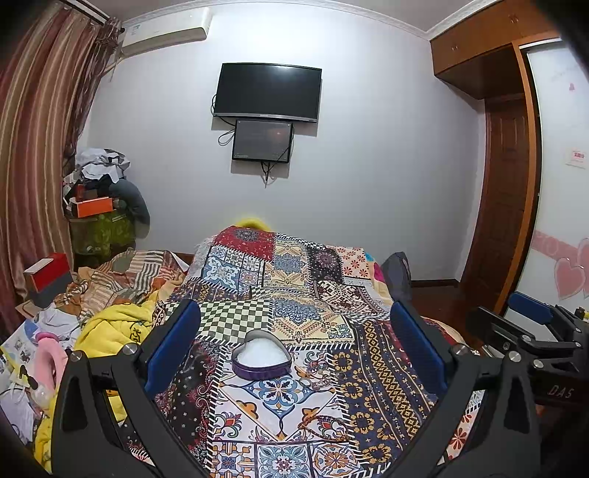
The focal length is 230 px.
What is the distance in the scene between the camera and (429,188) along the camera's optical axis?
5.496 ft

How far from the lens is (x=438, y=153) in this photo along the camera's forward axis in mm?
1590

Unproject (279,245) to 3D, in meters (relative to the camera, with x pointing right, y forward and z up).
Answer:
(-0.068, 0.970, -0.035)

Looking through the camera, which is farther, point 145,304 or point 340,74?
point 340,74

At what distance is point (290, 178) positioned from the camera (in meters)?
1.592

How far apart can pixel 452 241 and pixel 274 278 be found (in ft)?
6.379

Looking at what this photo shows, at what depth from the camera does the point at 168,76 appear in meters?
1.254

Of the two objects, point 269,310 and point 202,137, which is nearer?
point 269,310

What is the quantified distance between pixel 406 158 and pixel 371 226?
64.1 centimetres

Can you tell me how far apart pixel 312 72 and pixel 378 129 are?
662mm

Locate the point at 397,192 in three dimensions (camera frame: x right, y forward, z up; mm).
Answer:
(820, 1669, 364)

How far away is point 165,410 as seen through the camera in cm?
23.9

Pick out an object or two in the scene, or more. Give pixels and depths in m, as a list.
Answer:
- purple heart-shaped tin box (262, 359): 0.344 m
- patchwork bedspread (372, 368): 0.374 m

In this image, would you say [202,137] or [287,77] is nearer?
[287,77]

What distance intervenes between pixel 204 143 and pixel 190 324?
166.3 cm

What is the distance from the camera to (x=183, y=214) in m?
1.600

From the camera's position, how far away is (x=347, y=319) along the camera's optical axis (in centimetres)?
49.9

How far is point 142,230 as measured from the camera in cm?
159.7
